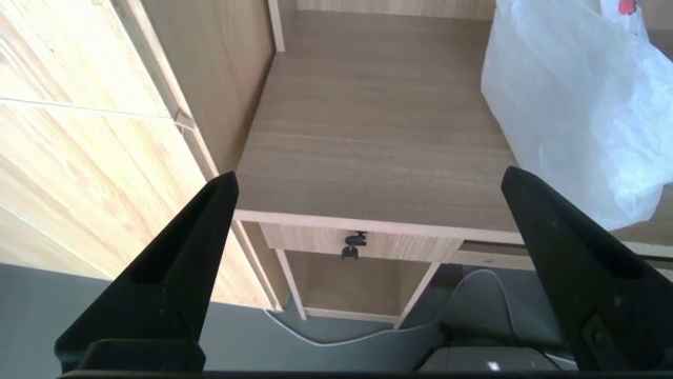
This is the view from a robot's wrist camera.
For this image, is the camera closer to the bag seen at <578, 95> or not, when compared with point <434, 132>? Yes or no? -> yes
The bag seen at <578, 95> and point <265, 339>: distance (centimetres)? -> About 96.8 centimeters apart.
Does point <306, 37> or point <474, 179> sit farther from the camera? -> Probably point <306, 37>.
